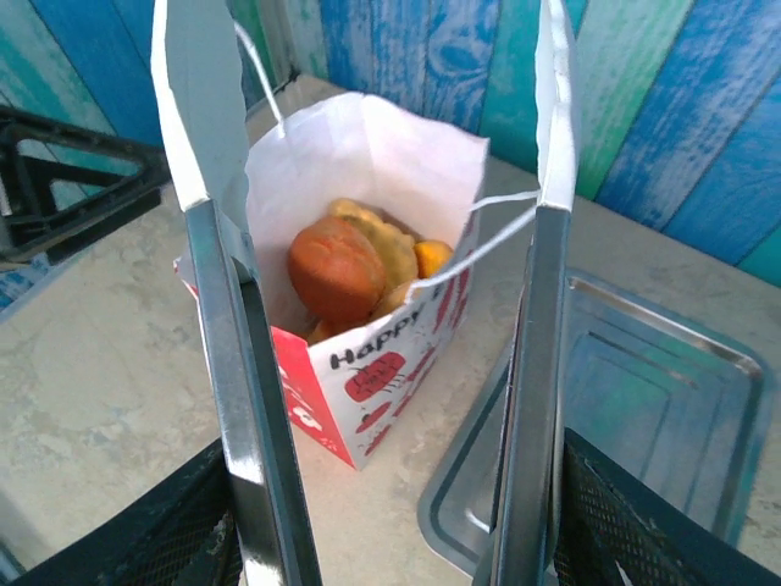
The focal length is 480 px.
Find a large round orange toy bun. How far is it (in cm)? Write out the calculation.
Location: (334, 265)
Opposite edges: (298, 234), (372, 308)
Size in pixels = √((372 - 298)² + (308 - 234)²) = 105 px
Real size ≈ 8.8 cm
Depth = focal length × real size / size in pixels = 480 × 8.8 / 105 = 40.2 cm
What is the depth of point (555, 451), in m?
0.080
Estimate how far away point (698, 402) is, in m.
0.496
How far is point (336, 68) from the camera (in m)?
0.778
